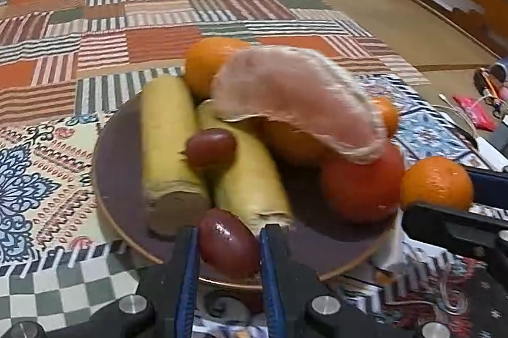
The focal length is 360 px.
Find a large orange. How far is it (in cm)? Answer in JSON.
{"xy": [206, 56], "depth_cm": 23.9}
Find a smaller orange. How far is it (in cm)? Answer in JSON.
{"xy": [392, 111], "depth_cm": 22.9}
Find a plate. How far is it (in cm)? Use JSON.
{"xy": [330, 244], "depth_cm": 18.4}
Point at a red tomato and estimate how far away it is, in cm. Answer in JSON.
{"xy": [359, 191], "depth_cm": 17.3}
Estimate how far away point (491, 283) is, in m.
0.180
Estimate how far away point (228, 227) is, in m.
0.122
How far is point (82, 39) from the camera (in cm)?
78.5
